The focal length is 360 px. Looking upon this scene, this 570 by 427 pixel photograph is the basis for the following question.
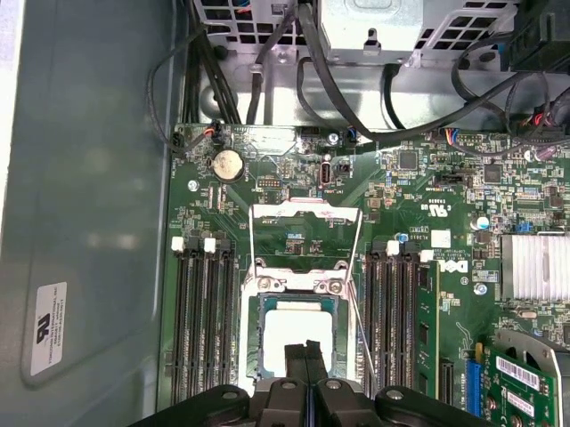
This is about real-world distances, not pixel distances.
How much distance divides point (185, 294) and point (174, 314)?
0.056 ft

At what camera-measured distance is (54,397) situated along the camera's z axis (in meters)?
0.129

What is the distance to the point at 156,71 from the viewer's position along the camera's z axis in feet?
0.692

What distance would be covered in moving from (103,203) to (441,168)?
20.9cm

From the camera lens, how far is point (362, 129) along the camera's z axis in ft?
0.713

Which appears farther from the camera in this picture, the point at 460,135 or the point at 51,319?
the point at 460,135

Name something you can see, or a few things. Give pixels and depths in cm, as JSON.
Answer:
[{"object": "socket", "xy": [294, 282], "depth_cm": 22.9}, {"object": "cpu", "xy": [287, 331], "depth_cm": 22.4}]

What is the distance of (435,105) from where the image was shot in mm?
259

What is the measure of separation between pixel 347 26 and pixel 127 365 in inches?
8.15

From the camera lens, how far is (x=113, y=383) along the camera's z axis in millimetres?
175

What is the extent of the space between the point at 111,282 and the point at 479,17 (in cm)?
26.3

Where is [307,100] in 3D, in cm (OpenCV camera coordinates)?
(1.8, -8.6, 26.0)

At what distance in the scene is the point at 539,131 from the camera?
0.769 ft

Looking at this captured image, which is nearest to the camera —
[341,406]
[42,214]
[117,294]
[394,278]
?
[341,406]

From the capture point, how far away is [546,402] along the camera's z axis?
166mm

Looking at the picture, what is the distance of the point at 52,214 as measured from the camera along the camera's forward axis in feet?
0.406

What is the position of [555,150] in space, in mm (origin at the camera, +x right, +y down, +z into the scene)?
(187, -46, 240)

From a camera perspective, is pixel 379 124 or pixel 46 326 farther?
pixel 379 124
